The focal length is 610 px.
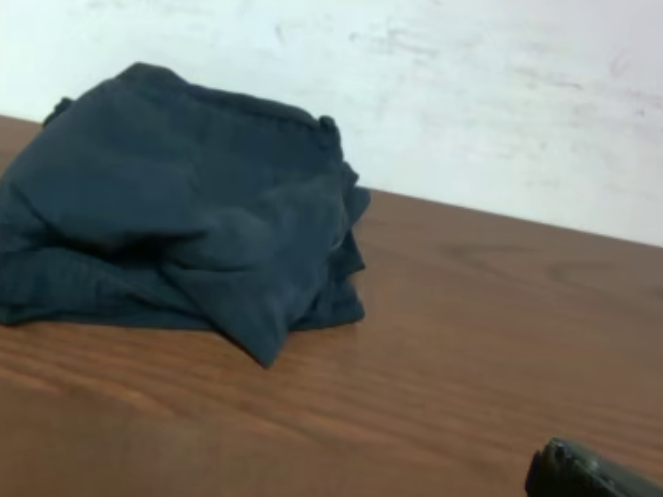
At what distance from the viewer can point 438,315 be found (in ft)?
1.494

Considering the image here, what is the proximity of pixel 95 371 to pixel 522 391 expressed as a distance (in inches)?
10.43

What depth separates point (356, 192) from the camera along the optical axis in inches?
18.93

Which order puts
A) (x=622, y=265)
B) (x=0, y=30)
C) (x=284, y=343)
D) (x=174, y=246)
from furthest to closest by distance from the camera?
(x=622, y=265) → (x=0, y=30) → (x=284, y=343) → (x=174, y=246)

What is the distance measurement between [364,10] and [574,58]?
193mm

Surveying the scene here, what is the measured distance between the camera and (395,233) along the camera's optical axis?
0.552 m

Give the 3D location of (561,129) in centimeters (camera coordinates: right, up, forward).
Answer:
(21.3, 11.2, 60.3)

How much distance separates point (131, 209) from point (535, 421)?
0.895 feet

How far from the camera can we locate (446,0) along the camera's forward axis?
54.5cm

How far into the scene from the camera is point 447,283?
0.499 metres

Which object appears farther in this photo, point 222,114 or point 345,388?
point 222,114

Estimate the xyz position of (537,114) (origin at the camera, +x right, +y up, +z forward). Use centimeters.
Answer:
(18.9, 12.5, 59.6)

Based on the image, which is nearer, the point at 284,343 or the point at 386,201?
the point at 284,343

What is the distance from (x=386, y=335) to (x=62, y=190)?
0.228 meters

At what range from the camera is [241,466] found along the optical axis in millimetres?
292

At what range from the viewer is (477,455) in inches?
13.56

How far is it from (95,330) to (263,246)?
11.2 cm

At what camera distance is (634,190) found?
63.6cm

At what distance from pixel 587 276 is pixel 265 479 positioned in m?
0.391

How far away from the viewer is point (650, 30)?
1.855 ft

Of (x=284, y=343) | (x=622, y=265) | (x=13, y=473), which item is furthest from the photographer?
(x=622, y=265)

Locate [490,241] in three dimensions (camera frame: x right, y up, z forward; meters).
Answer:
(0.144, 0.007, 0.584)

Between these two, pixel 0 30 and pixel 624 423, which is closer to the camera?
pixel 624 423
